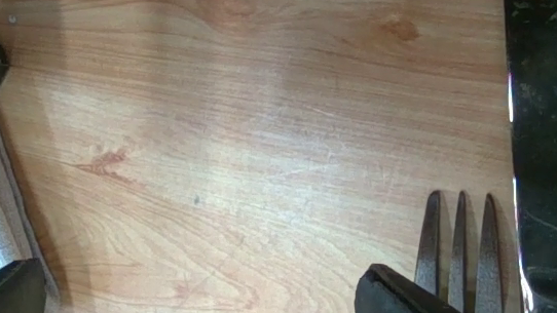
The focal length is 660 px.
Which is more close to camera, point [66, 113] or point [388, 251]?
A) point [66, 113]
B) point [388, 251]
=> B) point [388, 251]
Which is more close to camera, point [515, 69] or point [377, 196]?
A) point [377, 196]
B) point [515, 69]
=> B) point [515, 69]
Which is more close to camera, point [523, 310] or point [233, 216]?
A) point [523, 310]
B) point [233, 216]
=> A) point [523, 310]
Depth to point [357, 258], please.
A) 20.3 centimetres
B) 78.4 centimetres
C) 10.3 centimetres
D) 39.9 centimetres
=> A) 20.3 centimetres
